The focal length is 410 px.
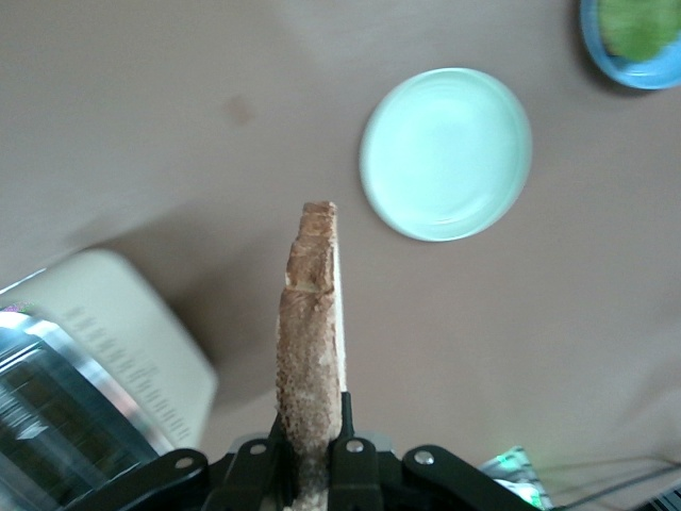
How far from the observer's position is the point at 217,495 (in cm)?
8.9

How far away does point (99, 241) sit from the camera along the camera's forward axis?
48.8cm

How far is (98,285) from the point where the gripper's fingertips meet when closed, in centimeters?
34.3

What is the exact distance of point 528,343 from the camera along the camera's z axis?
23.82 inches

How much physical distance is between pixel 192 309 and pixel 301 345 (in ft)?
1.470

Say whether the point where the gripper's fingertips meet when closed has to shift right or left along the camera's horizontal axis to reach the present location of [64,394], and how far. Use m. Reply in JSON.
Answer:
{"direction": "left", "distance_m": 0.234}

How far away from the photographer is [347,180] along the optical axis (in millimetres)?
504

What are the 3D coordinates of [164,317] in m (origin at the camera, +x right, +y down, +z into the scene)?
(-0.214, 0.069, 0.490)

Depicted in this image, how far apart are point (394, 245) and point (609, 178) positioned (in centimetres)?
30.2

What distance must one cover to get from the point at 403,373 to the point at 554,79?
43.1 cm

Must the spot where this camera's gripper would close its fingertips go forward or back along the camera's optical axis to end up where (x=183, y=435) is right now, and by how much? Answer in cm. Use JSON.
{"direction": "forward", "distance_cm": 24.4}

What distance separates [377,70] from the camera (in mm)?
471

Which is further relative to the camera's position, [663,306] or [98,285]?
[663,306]

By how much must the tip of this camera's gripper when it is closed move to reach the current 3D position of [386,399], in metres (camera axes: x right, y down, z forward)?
(0.073, 0.143, 0.441)

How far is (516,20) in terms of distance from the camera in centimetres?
47.4

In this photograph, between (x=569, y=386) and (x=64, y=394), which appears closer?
(x=64, y=394)

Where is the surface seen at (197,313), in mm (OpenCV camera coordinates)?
(-189, 69, 531)

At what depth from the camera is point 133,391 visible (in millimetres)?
373

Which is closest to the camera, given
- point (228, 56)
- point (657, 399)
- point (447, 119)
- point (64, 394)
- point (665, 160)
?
point (64, 394)

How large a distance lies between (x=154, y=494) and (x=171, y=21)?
0.475 metres

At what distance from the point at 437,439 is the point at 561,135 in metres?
0.470

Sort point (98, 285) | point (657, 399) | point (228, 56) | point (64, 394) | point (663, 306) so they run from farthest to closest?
1. point (657, 399)
2. point (663, 306)
3. point (228, 56)
4. point (98, 285)
5. point (64, 394)

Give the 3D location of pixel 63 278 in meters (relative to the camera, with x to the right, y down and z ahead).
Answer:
(-0.266, 0.017, 0.388)

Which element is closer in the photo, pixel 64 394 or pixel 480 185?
pixel 64 394

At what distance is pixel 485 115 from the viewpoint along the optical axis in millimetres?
491

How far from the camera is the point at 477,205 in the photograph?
52.4 centimetres

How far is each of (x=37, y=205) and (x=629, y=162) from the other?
0.736 meters
